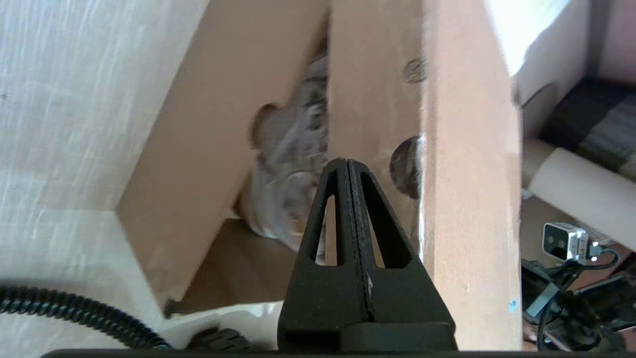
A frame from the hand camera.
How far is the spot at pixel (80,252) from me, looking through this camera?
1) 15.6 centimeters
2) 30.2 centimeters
2) 30.2 centimeters
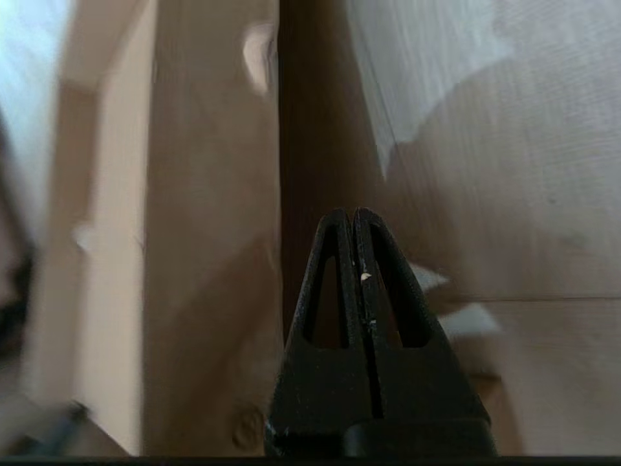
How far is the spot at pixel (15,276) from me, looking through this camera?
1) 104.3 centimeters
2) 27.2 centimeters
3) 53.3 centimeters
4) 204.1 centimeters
1) 104.3 centimeters
